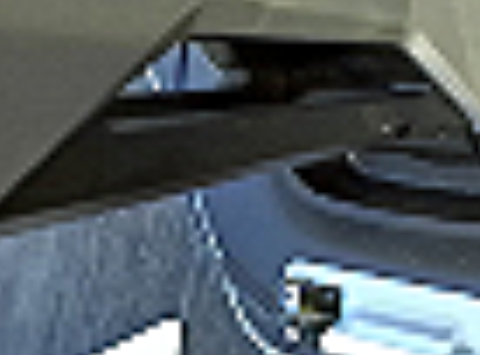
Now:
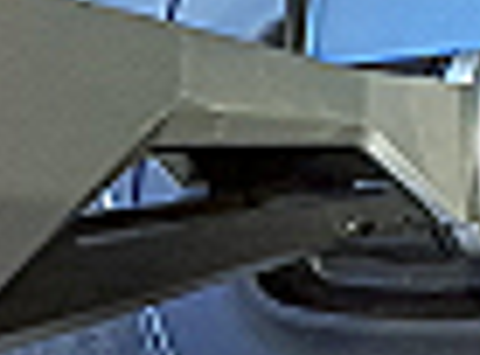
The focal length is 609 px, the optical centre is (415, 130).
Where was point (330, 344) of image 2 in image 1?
[362, 235]
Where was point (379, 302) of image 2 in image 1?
[410, 199]
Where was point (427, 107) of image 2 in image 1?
[474, 11]
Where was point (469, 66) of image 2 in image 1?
out of view
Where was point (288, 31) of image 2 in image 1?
out of view
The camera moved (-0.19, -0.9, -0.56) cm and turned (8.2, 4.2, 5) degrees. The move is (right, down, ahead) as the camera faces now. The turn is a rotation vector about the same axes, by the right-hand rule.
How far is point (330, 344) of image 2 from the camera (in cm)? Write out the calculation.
Same point in image 1: (362, 235)
Lens distortion: small
With the camera's turn undone = (362, 235) rotated by (-8.2, -4.2, -5) degrees = (328, 335)
Disparity in y = 335 - 344 = -9 px, too small to triangulate
Depth ~ 43.3 cm
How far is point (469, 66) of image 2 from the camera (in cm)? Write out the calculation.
Same point in image 1: out of view, so can't triangulate
Depth ~ 36.4 cm
